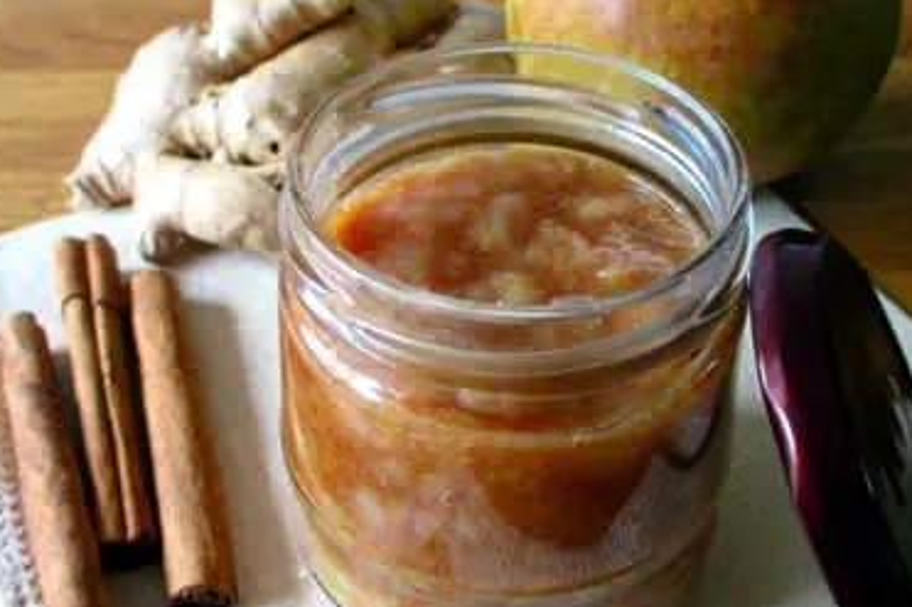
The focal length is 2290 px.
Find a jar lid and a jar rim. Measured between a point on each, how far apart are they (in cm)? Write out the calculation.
Jar lid: pixel (854, 446), depth ≈ 32.7 cm
Jar rim: pixel (569, 303), depth ≈ 31.1 cm
Difference across the image ≈ 4.6 cm
Depth difference = 32.7 − 31.1 = 1.6 cm
Total distance = √(difference across the image² + depth difference²) = √(4.6² + 1.6²) = 4.9 cm
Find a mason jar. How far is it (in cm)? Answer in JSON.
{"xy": [512, 384], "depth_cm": 31.7}
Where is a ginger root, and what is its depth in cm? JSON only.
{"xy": [227, 43], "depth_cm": 45.1}
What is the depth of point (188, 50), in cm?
45.6
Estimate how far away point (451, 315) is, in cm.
31.2
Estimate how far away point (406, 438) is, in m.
0.327
